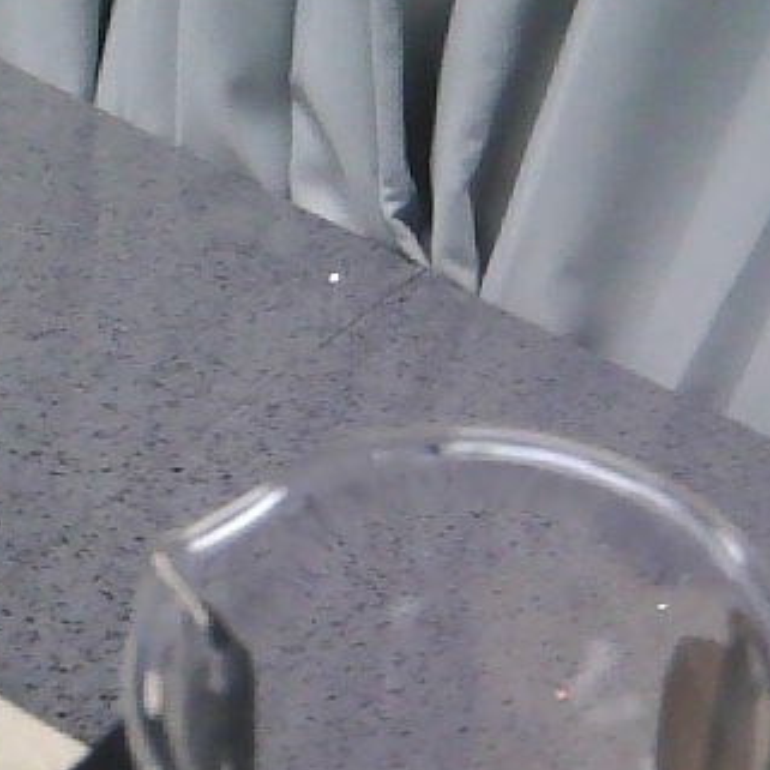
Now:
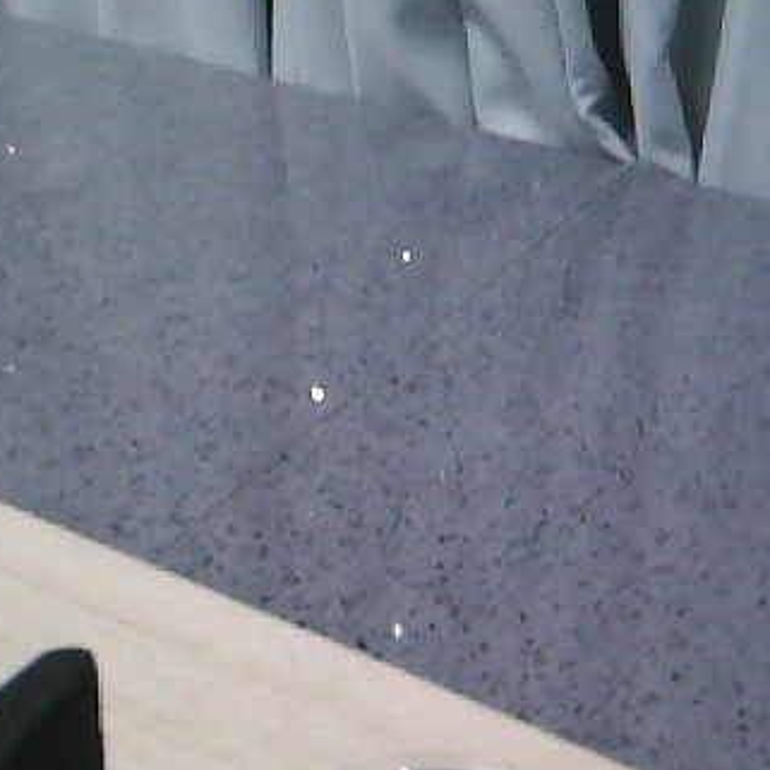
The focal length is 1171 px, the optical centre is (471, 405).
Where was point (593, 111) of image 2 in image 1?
[397, 215]
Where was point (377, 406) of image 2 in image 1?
[159, 495]
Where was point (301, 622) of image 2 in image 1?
[62, 715]
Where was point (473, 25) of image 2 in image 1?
[299, 108]
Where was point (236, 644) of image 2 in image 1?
[5, 745]
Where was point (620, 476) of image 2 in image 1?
[366, 593]
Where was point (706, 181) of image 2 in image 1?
[486, 298]
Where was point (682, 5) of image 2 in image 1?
[490, 145]
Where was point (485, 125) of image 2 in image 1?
[297, 200]
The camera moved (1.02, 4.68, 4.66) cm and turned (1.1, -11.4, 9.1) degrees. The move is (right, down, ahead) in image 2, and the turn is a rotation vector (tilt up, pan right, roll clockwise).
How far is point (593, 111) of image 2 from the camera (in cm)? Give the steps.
Same point in image 1: (397, 215)
Lens distortion: small
Without the rotation = (397, 215) rotated by (-1.1, 11.4, -9.1) degrees = (602, 233)
Parallax in y = 233 - 111 = 122 px
Pixels from centre = 233 - 405 = -172 px
Depth = (focal length * move down - pixels from centre * move ahead) / parallax = (1171 * 4.68 - (-172) * 4.66) / 122 = (5480.28 - (-801.52)) / 122 = 6281.8 / 122 = 51.5 cm
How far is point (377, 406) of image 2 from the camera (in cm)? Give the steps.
Same point in image 1: (159, 495)
Lens distortion: small
Without the rotation = (159, 495) rotated by (-1.1, 11.4, -9.1) degrees = (417, 543)
Parallax in y = 543 - 406 = 137 px
Pixels from centre = 543 - 405 = 138 px
Depth = (focal length * move down - pixels from centre * move ahead) / parallax = (1171 * 4.68 - 138 * 4.66) / 137 = (5480.28 - 643.08) / 137 = 4837.2 / 137 = 35.3 cm
